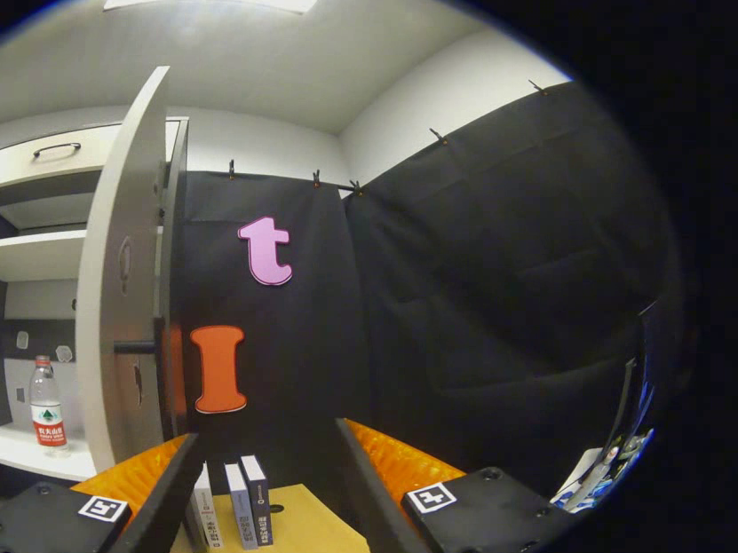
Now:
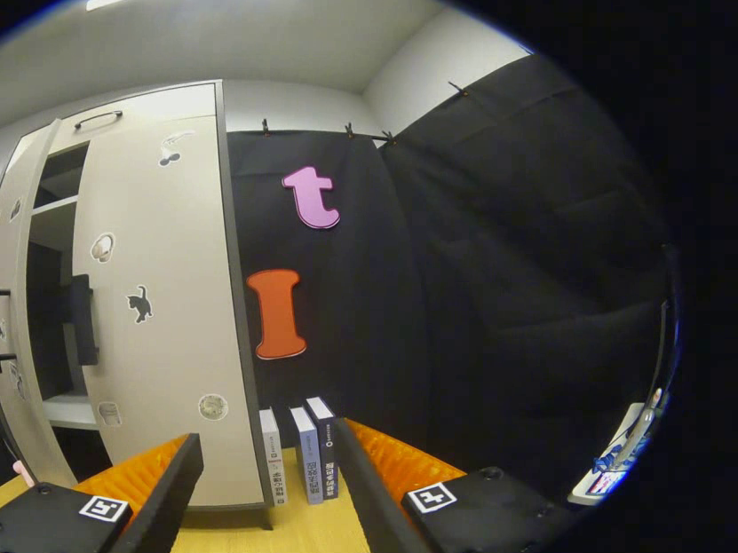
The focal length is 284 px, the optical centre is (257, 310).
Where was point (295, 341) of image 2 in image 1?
[235, 397]
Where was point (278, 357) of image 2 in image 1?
[217, 411]
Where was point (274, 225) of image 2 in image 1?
[224, 279]
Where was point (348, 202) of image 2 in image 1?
[303, 258]
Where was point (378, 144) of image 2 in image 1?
[343, 194]
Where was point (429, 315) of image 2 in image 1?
[377, 375]
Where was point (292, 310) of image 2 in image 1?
[234, 366]
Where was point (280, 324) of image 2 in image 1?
[221, 380]
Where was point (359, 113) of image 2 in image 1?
[331, 157]
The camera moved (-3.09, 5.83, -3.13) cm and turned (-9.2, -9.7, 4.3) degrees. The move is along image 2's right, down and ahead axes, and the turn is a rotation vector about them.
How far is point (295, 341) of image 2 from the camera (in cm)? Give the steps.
In image 1: (235, 397)
Lens distortion: too large to triangulate
Estimated depth ≈ 87.5 cm
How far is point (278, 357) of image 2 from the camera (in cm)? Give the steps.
In image 1: (217, 411)
Lens distortion: too large to triangulate
Estimated depth ≈ 87.2 cm
